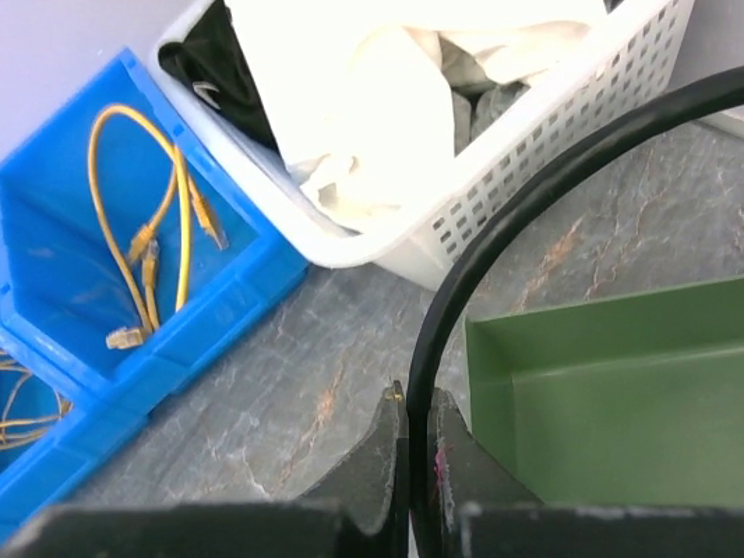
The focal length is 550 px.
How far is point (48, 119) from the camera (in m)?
0.425
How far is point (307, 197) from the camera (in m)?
0.313
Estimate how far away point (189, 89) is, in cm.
36.6
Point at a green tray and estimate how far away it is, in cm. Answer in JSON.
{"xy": [729, 392], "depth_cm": 23.7}
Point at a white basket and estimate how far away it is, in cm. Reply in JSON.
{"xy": [536, 120], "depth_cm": 22.0}
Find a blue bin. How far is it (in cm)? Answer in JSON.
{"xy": [56, 288], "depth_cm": 35.9}
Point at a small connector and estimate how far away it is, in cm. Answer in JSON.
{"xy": [123, 339], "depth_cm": 32.3}
